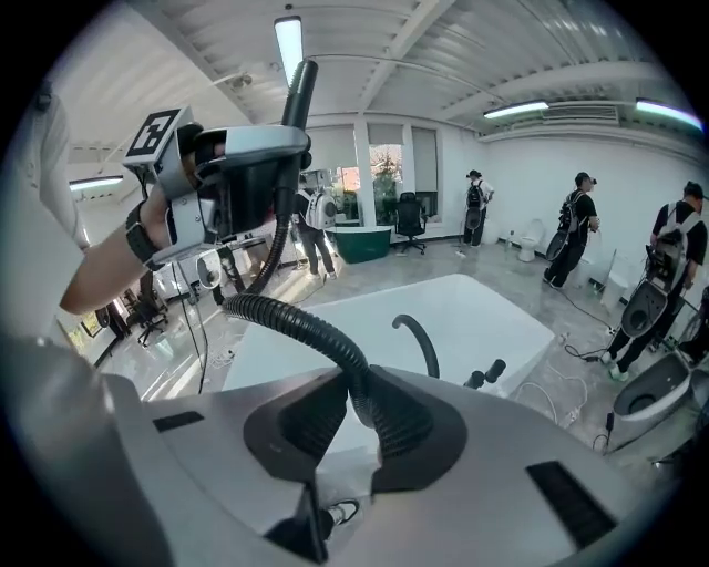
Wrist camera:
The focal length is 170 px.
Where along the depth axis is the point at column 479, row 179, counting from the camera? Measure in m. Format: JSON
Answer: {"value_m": 2.71}
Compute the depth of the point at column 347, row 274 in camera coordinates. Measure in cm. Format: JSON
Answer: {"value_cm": 275}
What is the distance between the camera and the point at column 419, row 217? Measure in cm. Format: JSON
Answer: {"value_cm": 317}
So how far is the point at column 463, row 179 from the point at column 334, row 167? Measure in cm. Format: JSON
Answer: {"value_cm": 301}
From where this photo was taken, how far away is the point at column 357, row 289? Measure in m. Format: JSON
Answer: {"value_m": 2.31}
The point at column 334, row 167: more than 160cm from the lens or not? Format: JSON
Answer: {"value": true}
